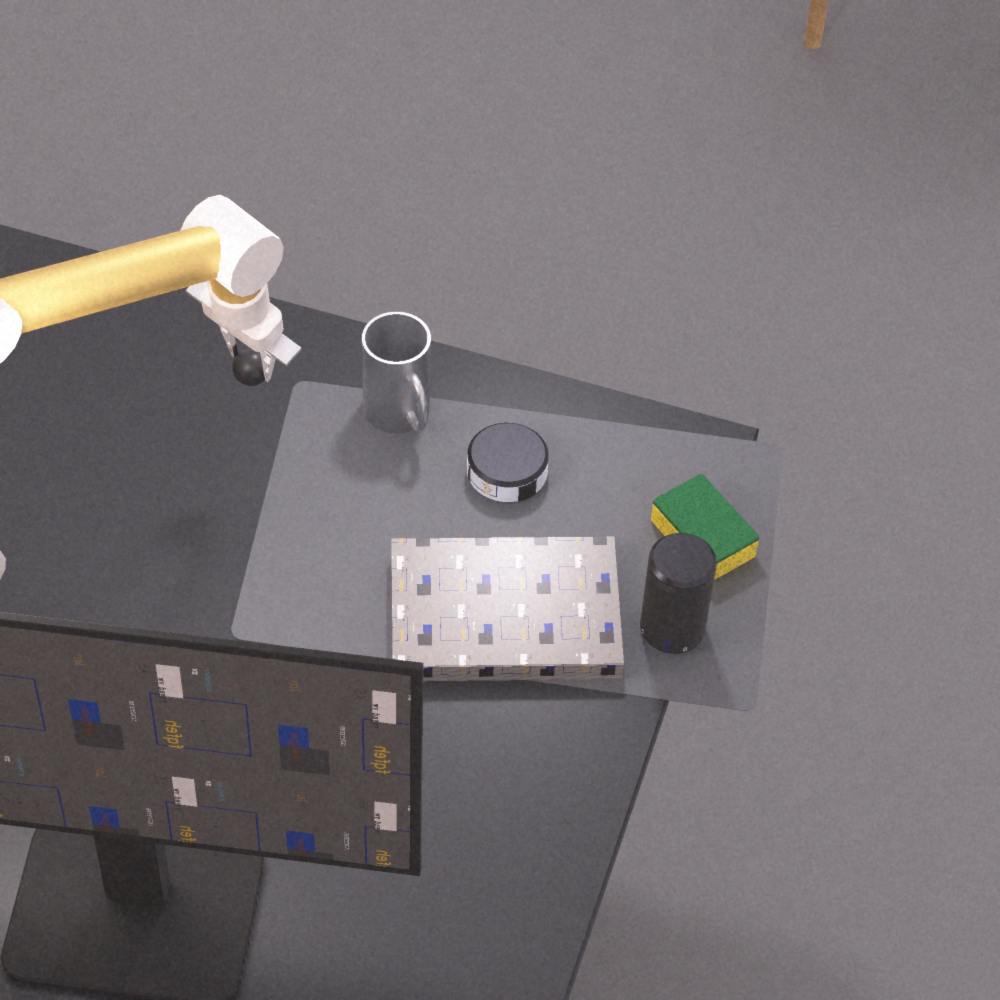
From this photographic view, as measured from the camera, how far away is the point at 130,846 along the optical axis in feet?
7.362

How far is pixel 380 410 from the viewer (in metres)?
2.656

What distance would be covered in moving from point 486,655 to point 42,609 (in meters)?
0.451

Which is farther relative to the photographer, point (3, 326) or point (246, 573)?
point (246, 573)

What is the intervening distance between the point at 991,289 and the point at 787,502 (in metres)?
0.521

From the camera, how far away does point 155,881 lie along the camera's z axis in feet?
7.517

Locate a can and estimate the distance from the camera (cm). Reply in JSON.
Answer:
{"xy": [507, 462], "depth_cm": 261.7}

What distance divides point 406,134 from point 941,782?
1344mm

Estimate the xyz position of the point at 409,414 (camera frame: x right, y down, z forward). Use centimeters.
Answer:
(-9.5, -9.0, 265.6)

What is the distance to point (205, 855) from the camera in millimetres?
2360

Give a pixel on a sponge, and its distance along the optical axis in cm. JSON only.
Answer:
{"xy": [706, 521], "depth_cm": 257.9}

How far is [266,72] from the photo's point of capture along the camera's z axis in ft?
13.021

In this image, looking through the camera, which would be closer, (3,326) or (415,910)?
(3,326)

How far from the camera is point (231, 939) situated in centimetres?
230.8

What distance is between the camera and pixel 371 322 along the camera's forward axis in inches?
103.23

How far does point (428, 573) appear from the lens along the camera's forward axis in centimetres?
254.0

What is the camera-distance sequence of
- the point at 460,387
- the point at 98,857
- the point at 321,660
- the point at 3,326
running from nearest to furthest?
the point at 321,660 < the point at 3,326 < the point at 98,857 < the point at 460,387

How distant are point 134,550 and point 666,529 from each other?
54.6 centimetres

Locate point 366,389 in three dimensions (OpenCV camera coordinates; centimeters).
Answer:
(-14.0, -11.6, 265.1)
